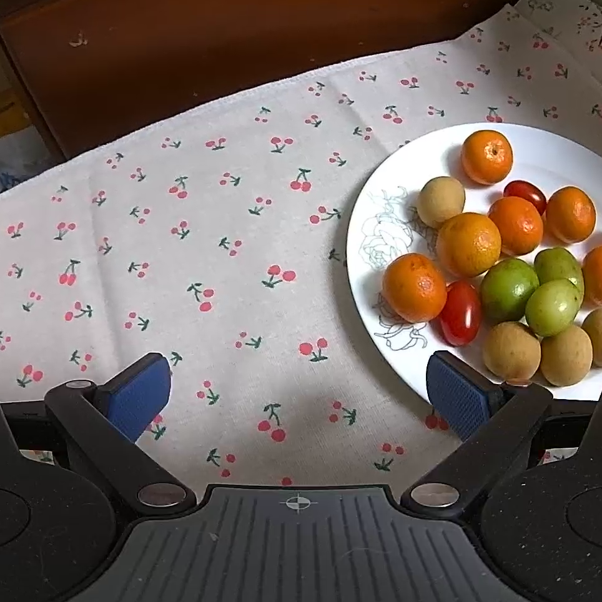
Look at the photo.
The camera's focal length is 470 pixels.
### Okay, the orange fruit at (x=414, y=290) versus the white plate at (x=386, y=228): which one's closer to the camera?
Of the white plate at (x=386, y=228) and the orange fruit at (x=414, y=290), the one nearer the lens is the orange fruit.

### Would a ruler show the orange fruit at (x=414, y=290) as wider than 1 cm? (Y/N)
Y.

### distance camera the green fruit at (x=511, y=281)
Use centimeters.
Measured from the camera, the green fruit at (x=511, y=281) is 20.3 cm away.

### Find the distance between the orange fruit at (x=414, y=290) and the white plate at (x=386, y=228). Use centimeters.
The straight-line distance between the orange fruit at (x=414, y=290) and the white plate at (x=386, y=228) is 5.9 cm.

